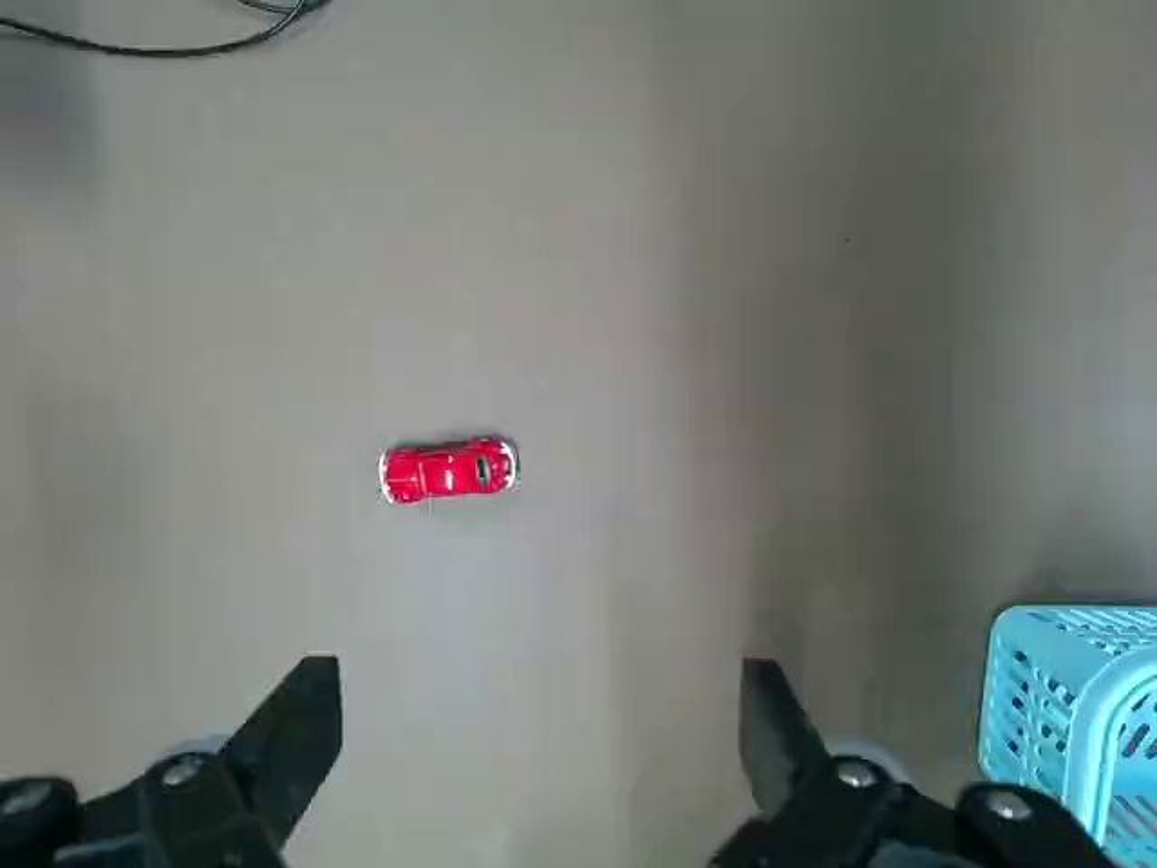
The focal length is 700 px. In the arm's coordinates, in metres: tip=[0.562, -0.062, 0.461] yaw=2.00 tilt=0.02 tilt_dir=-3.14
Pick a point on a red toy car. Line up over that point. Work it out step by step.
Red toy car: at (479, 465)
Where the gripper would land: (576, 444)
Offset right in the picture ≈ -0.080 m
Offset up in the picture ≈ -0.014 m
Picture right, in the arm's axes = (cos(yaw), sin(yaw)) = (cos(2.00), sin(2.00)) = (-0.416, 0.909)
Picture up, in the arm's axes = (-sin(yaw), cos(yaw)) = (-0.909, -0.416)
Move = offset right · picture right + offset up · picture up = -0.080 · (-0.416, 0.909) + (-0.014) · (-0.909, -0.416) = (0.046, -0.067) m
New position = tip + move = (0.562, -0.062) + (0.046, -0.067) = (0.608, -0.129) m
Distance to move = √(0.046² + (-0.067)²) = 0.081 m
Already lined up (within 0.02 m)? 0.081 ≥ 0.02, so no
